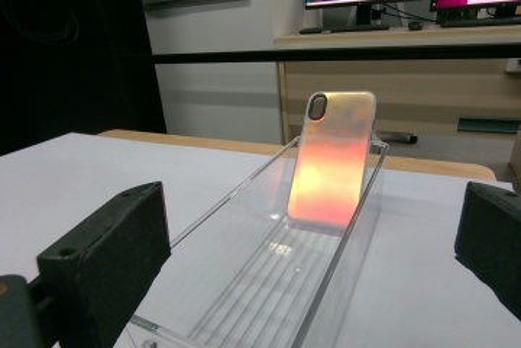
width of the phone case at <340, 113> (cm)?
6.8cm
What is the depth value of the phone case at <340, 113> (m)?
0.329m
